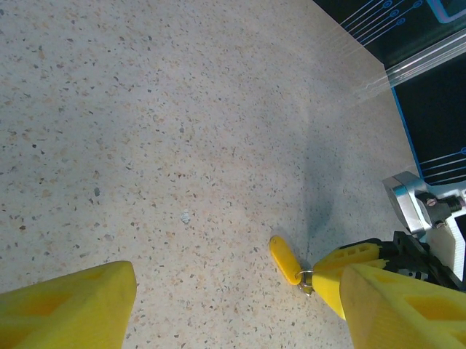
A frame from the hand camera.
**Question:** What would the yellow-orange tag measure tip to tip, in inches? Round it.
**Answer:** Around 2 in

